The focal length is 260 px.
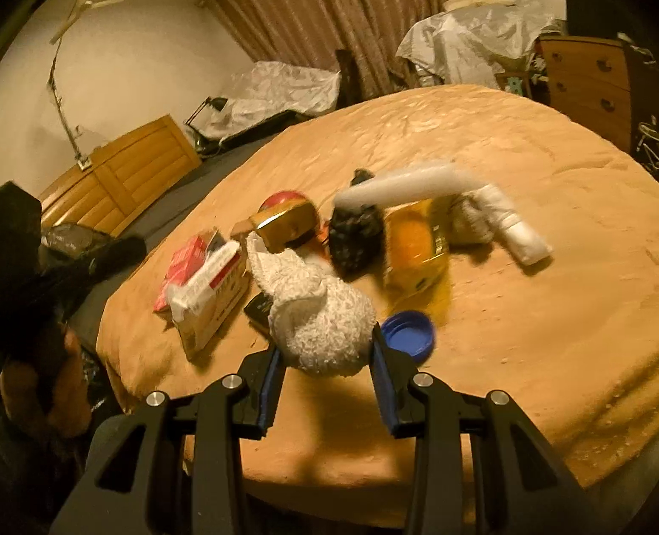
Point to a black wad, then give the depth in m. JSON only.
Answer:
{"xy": [356, 235], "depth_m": 0.231}

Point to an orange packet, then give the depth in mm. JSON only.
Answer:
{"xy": [416, 248], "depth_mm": 190}

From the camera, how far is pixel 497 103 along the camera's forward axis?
20.86 inches

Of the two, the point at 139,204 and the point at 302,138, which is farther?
the point at 139,204

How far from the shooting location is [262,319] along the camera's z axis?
0.23 meters

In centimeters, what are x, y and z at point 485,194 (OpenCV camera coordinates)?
(13.4, -6.2, 18.9)

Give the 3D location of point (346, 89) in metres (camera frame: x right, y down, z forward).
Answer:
(0.146, -1.548, 1.890)

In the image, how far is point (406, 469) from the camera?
4.17 inches

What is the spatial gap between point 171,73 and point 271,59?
105.8 cm

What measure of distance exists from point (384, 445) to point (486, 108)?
77.9 centimetres

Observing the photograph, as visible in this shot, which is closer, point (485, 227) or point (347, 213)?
point (485, 227)

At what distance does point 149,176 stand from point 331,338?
1.83m

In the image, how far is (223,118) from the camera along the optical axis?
68.59 inches

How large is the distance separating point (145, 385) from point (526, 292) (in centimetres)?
40.7

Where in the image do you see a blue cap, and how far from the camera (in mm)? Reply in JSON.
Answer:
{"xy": [409, 335], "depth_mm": 176}

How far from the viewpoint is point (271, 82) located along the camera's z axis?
1866mm

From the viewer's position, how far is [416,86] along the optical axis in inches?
69.94

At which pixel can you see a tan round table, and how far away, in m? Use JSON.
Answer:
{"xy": [518, 350], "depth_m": 0.128}

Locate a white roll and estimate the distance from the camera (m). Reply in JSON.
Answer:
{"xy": [518, 231], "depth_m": 0.168}

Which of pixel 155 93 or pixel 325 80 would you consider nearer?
pixel 155 93

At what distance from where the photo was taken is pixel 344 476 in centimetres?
11.4

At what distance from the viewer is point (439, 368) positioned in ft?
0.48

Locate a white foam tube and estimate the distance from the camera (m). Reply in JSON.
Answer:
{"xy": [411, 184], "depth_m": 0.207}
